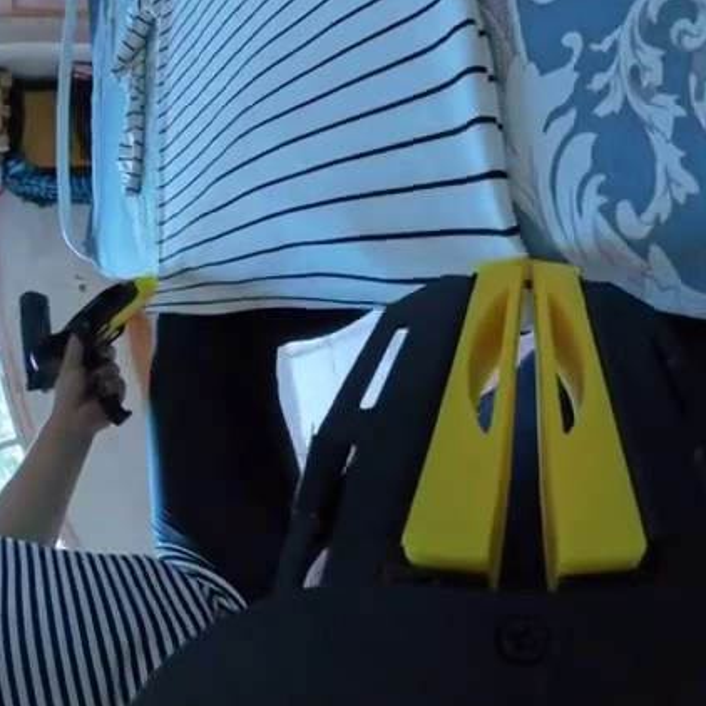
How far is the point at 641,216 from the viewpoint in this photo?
188mm

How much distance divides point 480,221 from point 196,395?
1.929ft

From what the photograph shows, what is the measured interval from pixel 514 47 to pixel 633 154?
3.99 inches

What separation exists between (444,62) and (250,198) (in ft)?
1.00

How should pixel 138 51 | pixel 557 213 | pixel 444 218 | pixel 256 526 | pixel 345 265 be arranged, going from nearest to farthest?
1. pixel 557 213
2. pixel 444 218
3. pixel 345 265
4. pixel 256 526
5. pixel 138 51

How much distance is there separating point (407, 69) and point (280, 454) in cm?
61.6

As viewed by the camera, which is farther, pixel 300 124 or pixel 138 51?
pixel 138 51

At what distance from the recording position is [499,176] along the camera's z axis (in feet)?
0.85

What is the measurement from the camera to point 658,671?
0.04 metres

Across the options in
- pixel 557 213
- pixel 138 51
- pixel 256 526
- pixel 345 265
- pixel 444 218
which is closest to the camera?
pixel 557 213

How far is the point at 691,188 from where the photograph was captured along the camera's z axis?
0.16m

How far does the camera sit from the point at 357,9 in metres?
0.32

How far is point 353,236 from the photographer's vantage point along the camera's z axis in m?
0.38

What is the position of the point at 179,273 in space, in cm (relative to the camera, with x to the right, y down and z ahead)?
(-28.4, -11.7, 76.2)

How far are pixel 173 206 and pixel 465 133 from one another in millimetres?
631

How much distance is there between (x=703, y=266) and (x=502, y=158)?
0.14 meters

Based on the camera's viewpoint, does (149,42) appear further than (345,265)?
Yes

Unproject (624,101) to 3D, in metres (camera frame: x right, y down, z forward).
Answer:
(0.125, -0.123, 0.180)

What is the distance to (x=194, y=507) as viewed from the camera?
26.87 inches

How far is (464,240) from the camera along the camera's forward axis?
29.2 centimetres

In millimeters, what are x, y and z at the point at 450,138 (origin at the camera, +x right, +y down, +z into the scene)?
(56, -136, 275)

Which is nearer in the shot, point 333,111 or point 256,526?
point 333,111

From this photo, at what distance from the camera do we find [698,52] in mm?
144
